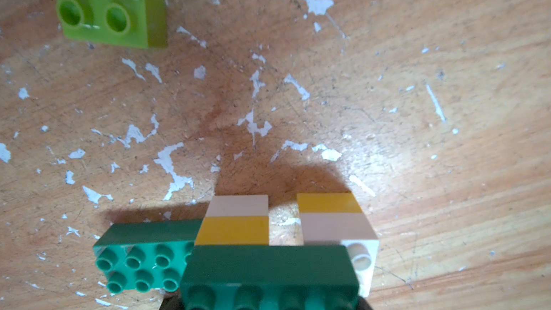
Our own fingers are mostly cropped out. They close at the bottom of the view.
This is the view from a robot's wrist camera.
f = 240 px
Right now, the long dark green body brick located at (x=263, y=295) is 1.6 cm from the gripper tips.
